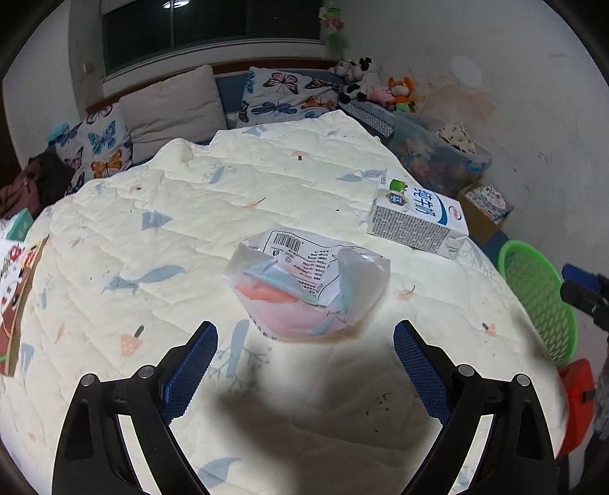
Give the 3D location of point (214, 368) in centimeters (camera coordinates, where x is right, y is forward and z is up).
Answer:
(-6.6, 15.1, -8.1)

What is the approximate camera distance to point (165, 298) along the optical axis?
7.24 inches

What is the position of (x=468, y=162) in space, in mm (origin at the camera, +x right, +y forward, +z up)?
(630, 681, 369)

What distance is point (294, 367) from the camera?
6.19 inches

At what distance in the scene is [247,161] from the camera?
1.101 feet

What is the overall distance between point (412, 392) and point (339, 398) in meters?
0.06

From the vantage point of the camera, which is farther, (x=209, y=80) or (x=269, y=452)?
(x=209, y=80)

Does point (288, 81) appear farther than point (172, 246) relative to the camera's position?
Yes

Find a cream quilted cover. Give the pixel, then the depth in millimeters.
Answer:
(236, 198), 275 millimeters

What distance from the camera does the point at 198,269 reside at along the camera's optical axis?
0.21 metres

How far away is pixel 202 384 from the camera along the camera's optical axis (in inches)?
5.60

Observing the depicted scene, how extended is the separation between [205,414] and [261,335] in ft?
0.25

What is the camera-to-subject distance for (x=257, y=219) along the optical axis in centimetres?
25.3

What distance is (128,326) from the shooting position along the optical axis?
0.16m

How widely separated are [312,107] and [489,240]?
1.18 metres

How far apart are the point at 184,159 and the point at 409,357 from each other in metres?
0.41

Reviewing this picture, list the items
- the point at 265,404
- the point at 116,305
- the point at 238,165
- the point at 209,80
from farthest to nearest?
1. the point at 209,80
2. the point at 238,165
3. the point at 116,305
4. the point at 265,404

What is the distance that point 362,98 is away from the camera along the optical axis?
1.17 m
